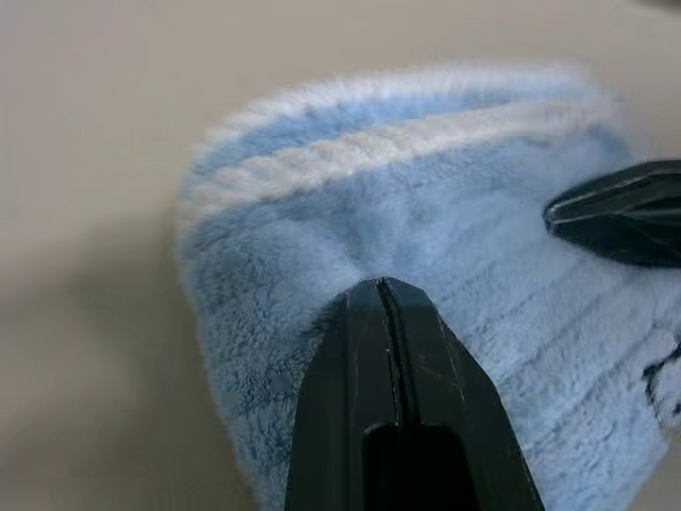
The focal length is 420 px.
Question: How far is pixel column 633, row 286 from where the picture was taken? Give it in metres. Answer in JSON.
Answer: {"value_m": 0.121}

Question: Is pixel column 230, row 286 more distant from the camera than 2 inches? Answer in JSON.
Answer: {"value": true}

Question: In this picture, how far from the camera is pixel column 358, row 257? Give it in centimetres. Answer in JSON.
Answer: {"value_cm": 9.6}

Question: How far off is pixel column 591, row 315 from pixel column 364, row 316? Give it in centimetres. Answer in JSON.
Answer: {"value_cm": 7.2}

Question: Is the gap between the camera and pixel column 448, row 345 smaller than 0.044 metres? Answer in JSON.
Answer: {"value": false}

